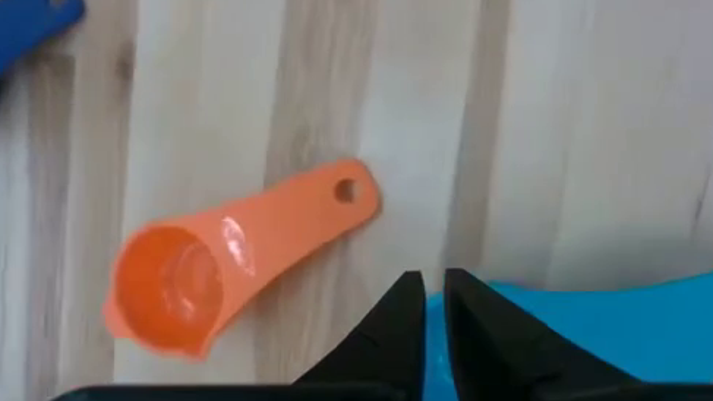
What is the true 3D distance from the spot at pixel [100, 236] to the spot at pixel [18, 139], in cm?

8.7 centimeters

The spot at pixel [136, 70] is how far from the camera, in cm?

26.8 centimeters

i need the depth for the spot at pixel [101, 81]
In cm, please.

27.8 centimeters

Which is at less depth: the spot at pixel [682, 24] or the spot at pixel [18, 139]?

the spot at pixel [682, 24]

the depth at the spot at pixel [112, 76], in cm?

27.5 centimeters

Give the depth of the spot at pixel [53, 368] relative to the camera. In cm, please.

31.0 centimeters

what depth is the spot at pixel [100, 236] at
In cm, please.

28.7 centimeters

